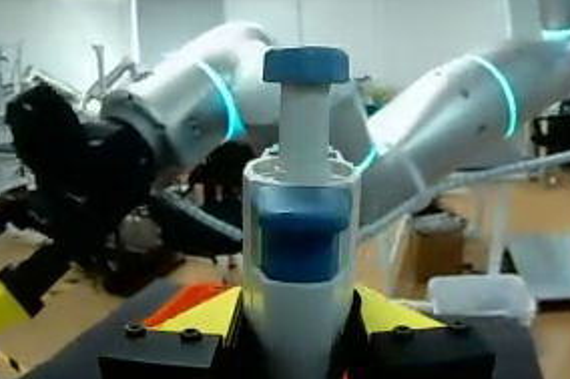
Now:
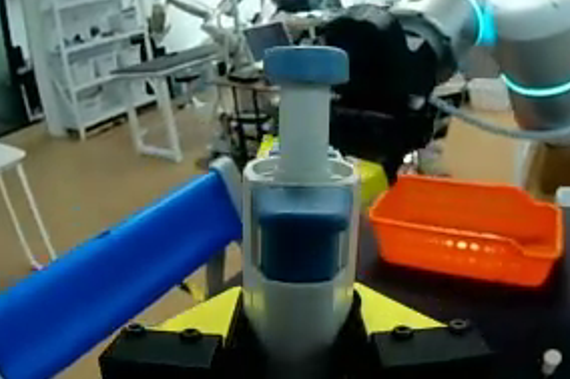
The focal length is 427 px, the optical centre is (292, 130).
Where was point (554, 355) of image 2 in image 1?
out of view
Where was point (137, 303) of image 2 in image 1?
out of view
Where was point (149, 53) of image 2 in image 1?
hidden
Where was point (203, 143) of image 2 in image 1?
hidden
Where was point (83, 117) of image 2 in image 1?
out of view
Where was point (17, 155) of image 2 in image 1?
out of view
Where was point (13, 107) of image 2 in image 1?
out of view
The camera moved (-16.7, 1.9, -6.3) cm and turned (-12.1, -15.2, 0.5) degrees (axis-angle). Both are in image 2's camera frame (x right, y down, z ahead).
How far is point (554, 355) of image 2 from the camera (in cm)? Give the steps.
Same point in image 1: out of view, so can't triangulate
Depth by eye ≈ 37.0 cm
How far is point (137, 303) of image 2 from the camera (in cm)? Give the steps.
Same point in image 1: out of view, so can't triangulate
Depth by eye ≈ 29.9 cm
